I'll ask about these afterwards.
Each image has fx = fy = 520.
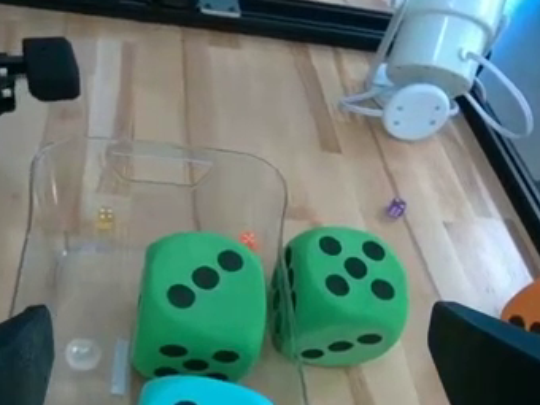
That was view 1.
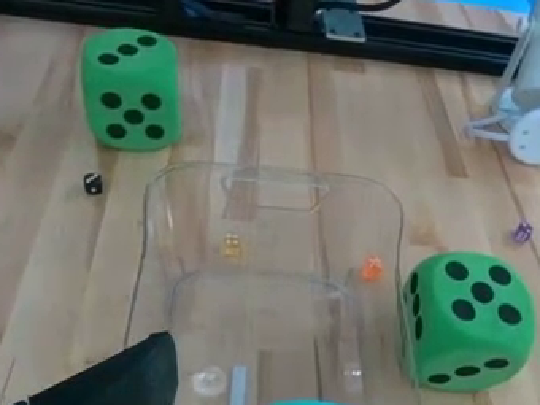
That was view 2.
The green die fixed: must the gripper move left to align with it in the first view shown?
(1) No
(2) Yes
2
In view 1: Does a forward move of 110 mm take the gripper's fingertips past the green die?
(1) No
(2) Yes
1
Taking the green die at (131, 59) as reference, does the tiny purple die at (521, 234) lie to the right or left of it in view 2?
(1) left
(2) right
2
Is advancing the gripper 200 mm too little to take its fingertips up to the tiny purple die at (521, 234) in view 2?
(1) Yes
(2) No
1
